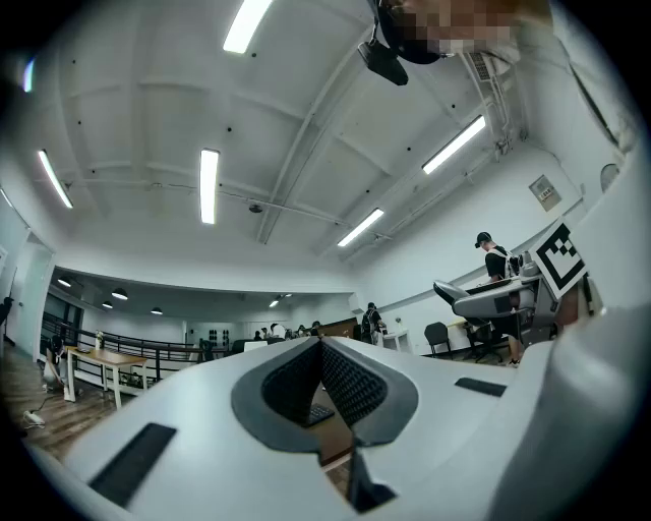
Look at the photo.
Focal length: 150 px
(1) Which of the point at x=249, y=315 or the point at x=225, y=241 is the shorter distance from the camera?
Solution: The point at x=225, y=241 is nearer.
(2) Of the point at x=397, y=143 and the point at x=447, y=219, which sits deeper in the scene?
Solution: The point at x=447, y=219 is deeper.
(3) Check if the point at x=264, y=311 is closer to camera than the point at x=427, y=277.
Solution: no
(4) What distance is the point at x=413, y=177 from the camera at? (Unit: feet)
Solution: Roughly 8.5 ft.
